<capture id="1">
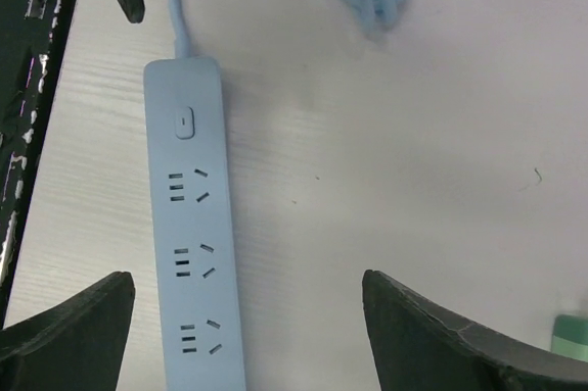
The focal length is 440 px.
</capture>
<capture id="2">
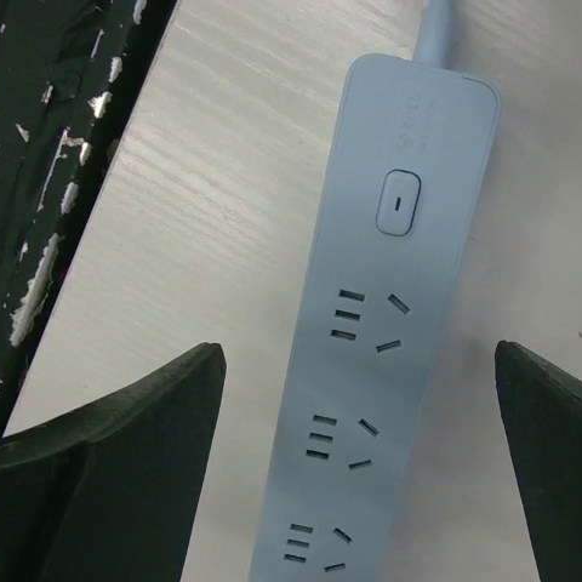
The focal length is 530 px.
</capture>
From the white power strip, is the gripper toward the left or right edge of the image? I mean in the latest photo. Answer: left
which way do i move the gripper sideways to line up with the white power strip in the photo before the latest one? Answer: left
